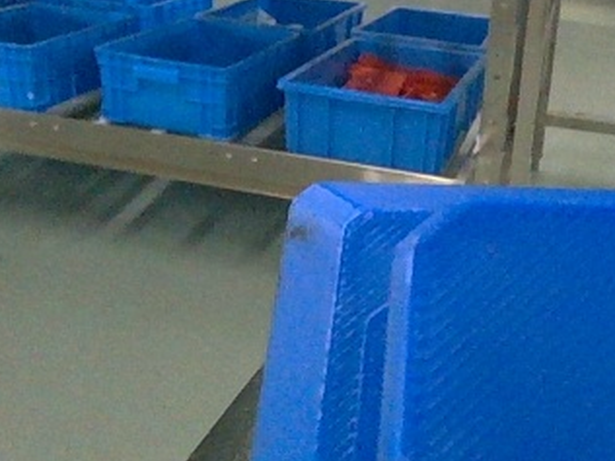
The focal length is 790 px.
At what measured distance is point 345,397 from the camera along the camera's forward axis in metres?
0.07

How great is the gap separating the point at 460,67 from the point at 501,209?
6.235 feet

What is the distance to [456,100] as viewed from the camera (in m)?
1.54

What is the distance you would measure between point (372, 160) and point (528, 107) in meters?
0.34

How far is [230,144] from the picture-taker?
1700 millimetres

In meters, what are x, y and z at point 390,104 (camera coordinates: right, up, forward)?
(0.163, 0.250, 1.531)

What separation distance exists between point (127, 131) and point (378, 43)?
0.65 m

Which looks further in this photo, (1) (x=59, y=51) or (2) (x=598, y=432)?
(1) (x=59, y=51)

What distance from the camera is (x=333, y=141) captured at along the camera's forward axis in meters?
1.63

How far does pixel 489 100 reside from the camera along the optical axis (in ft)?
5.11

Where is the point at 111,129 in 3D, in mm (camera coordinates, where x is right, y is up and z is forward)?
(-416, 224, 1790)

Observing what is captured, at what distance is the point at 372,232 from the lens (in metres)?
0.07

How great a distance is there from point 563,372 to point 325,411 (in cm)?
2.0

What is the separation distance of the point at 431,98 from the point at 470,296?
1.79m

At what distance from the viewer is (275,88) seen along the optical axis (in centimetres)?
190.8

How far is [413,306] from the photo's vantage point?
6.6 centimetres

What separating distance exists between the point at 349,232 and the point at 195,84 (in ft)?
5.58

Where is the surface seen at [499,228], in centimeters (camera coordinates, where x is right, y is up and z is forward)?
(1.7, 0.0, 6.7)

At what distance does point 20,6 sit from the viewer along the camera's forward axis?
2166 mm

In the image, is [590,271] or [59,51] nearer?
[590,271]
